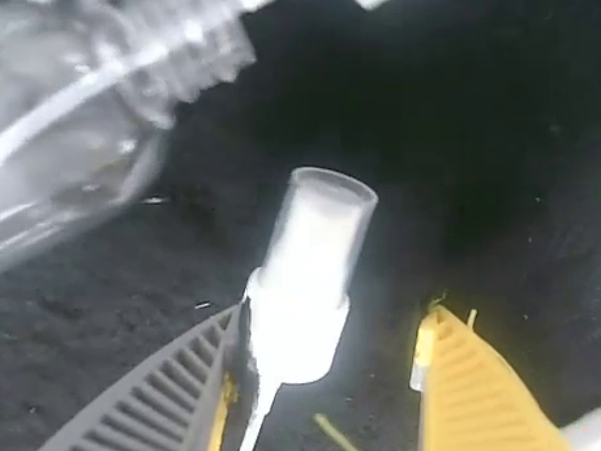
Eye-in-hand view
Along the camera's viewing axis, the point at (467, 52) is 0.12m out.
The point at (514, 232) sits 0.14m from the camera.
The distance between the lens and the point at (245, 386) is 0.13m.
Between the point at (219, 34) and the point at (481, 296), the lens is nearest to the point at (219, 34).
